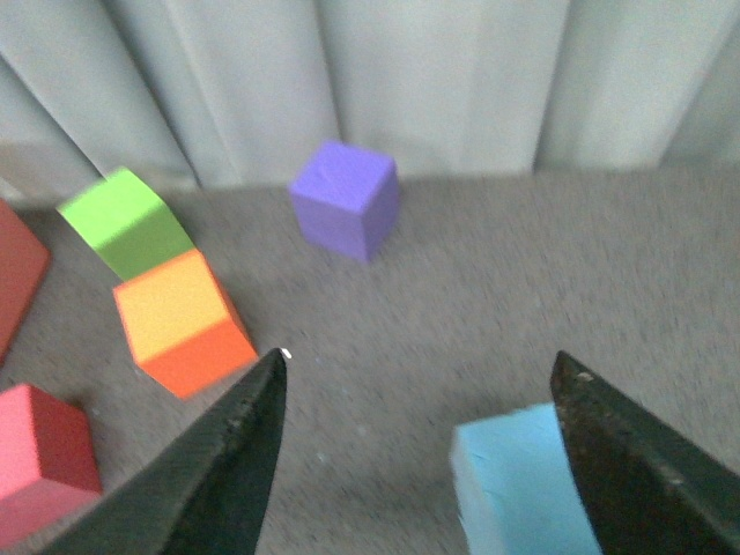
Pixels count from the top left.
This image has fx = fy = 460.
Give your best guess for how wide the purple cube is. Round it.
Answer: 3 in
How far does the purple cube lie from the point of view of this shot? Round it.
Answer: 13 in
